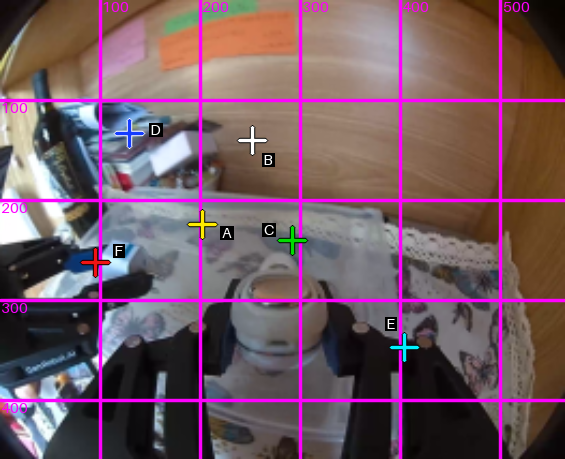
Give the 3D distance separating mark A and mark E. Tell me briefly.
About 0.253 m, straight-line.
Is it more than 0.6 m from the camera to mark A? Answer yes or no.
No.
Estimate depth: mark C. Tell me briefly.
About 0.242 m from the camera.
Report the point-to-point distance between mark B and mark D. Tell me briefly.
Looks like 0.171 m.
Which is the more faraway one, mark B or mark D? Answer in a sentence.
The farther one is mark B.
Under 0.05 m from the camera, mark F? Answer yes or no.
No.
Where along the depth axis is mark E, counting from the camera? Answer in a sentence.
The depth is 0.065 m.
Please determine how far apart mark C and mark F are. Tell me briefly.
roughly 0.197 m
